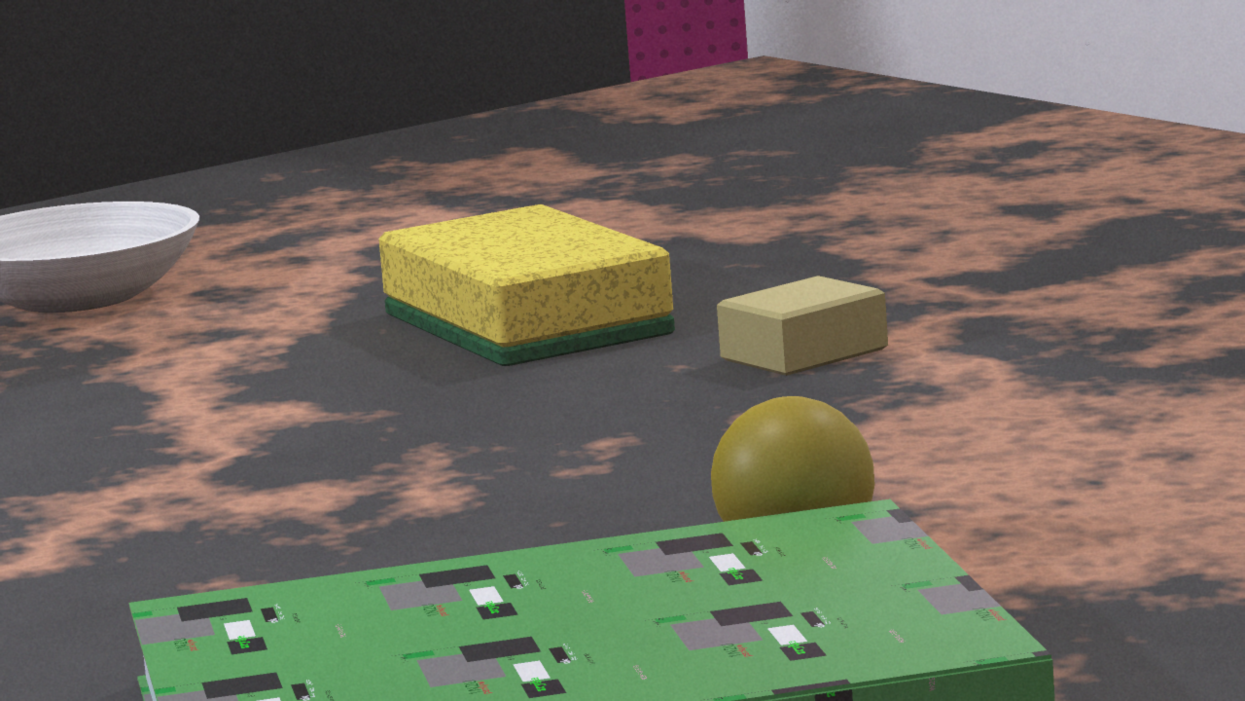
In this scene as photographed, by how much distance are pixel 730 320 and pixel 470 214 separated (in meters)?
0.27

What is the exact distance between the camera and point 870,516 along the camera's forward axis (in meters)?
0.98

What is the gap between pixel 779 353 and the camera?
1195 millimetres

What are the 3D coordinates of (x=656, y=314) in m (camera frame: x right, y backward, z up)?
(0.011, -1.256, 0.012)

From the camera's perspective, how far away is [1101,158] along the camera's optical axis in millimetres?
1476

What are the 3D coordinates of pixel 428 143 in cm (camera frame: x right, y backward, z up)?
(-8.1, -161.0, 8.6)

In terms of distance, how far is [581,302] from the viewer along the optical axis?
1.24 meters

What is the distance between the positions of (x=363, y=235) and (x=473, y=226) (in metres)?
0.14

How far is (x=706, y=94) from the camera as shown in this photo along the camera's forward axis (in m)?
1.67

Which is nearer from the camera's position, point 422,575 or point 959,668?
point 959,668

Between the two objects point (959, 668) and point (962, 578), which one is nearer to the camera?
point (959, 668)

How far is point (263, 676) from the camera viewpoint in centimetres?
89.1

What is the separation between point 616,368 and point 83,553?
0.715 ft

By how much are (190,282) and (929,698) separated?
585 millimetres

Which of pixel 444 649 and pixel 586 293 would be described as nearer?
pixel 444 649

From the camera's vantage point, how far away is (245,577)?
1.04 metres

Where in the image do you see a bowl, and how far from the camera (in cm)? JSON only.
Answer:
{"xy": [94, 271], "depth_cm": 133.6}

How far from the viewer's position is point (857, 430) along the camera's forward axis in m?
1.00

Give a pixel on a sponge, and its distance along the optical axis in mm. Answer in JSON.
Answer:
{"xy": [526, 284], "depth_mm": 1232}
